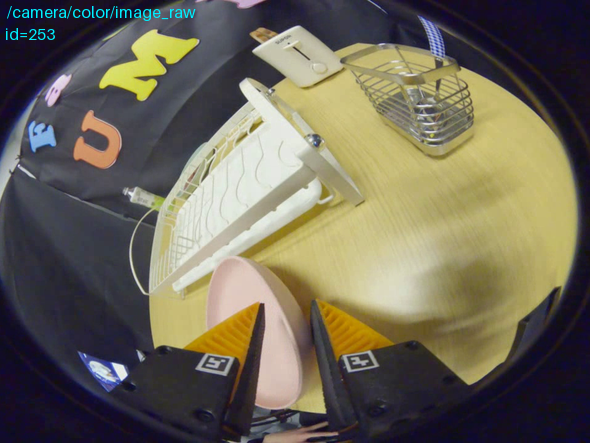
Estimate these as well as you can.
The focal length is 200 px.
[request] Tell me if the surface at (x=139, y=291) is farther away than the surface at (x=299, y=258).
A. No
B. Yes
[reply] B.
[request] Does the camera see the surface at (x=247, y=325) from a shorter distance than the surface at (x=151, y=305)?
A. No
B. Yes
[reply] B.
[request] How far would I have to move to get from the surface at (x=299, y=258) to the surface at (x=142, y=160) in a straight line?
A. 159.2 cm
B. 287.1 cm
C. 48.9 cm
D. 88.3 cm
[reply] D.
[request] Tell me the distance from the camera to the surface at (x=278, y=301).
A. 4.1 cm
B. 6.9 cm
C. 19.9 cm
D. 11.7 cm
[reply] D.
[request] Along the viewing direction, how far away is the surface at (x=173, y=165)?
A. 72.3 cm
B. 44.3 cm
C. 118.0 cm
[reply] A.
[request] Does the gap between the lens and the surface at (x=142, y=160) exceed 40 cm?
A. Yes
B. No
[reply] A.
